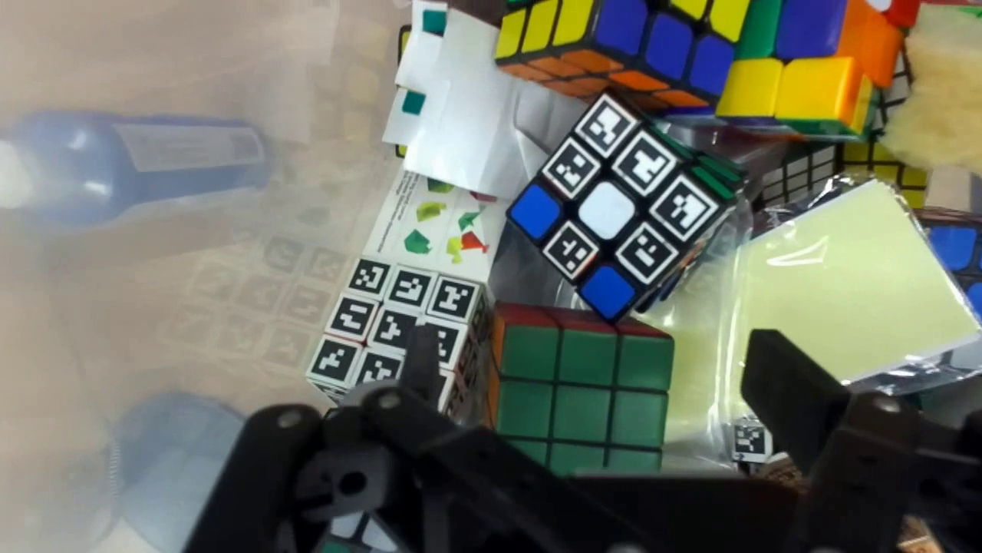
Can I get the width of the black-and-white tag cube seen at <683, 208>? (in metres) roughly 0.016 m
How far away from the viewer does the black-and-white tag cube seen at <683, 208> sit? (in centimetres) roughly 16.9 cm
